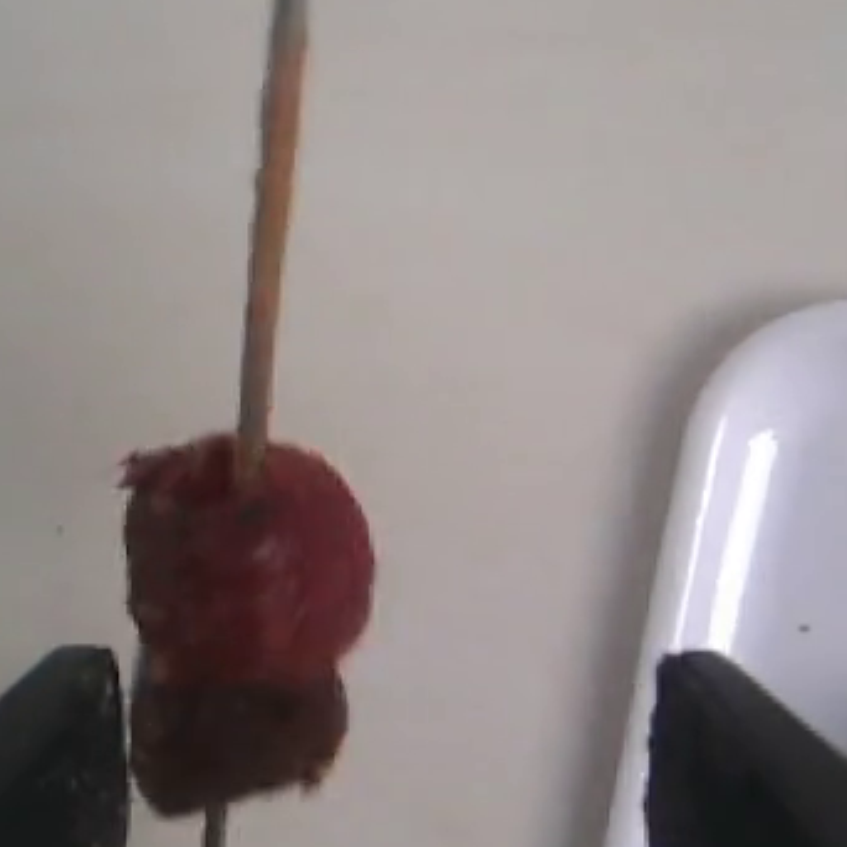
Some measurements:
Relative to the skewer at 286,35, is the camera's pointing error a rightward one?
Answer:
Yes.
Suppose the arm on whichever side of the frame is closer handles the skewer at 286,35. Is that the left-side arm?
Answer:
Yes.
